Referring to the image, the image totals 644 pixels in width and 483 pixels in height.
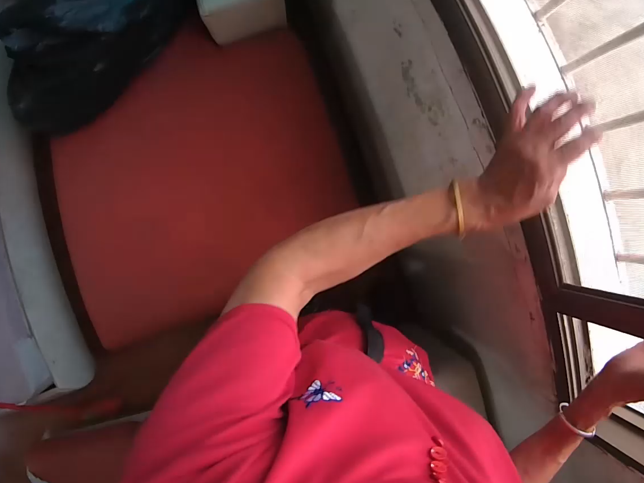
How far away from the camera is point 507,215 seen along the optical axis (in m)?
0.292

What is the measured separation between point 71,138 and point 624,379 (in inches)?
49.91

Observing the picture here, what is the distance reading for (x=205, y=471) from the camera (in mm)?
148

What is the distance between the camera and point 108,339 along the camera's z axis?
0.881 m

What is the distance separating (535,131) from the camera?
25.8 centimetres

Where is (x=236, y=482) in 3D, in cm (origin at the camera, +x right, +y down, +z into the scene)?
(-4.9, 12.2, 14.5)

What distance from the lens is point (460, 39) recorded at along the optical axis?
1.247 feet

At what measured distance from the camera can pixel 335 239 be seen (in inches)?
12.39

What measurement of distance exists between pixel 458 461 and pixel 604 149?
54.8 cm

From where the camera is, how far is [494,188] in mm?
295

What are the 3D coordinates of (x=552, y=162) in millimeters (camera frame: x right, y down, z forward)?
(194, -69, 247)

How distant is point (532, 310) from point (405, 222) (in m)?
0.296

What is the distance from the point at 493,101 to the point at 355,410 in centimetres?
37.9

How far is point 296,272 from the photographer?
0.302 m

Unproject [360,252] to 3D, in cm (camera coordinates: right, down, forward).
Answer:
(3.6, 1.0, 32.0)

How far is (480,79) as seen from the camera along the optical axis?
1.246 feet
